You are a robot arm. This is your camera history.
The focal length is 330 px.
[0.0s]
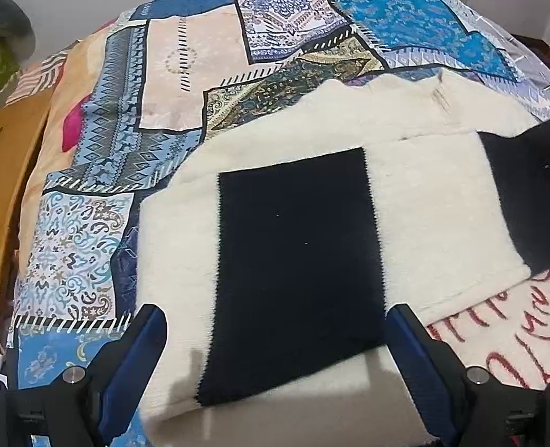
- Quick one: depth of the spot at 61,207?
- 278mm
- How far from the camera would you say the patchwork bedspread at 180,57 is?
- 463mm
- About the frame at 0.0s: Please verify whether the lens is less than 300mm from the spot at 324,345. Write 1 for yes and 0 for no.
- 1
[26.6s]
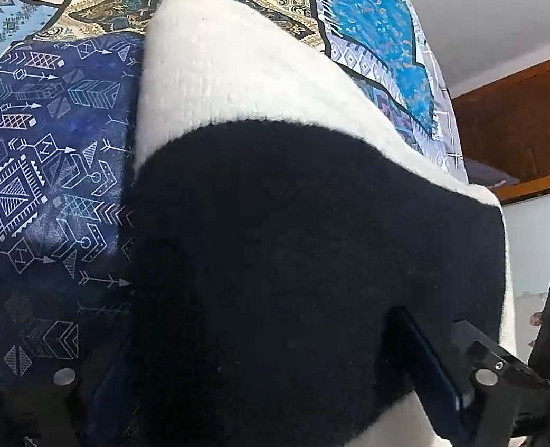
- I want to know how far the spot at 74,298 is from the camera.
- 109mm
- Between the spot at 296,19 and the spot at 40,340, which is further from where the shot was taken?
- the spot at 296,19
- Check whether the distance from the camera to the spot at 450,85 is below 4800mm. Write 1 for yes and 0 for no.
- 1
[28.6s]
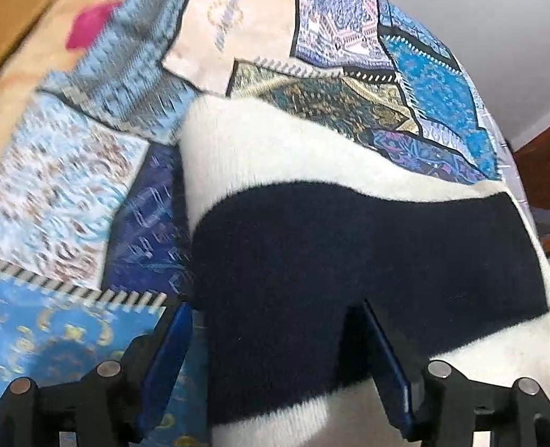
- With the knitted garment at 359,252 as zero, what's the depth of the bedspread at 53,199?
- 48mm
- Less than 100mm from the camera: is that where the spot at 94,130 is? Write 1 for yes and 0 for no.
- 0
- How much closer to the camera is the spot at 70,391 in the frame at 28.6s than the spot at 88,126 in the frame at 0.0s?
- 318mm
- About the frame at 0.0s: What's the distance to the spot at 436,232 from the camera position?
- 179mm
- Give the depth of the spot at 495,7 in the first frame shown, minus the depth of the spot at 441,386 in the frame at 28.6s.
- 1181mm
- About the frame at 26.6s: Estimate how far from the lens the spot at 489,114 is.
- 1743mm
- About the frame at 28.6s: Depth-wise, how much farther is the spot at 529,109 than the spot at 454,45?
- 296mm
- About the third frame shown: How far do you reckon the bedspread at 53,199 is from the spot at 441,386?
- 240mm
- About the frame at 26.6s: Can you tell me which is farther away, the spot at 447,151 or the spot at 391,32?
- the spot at 447,151
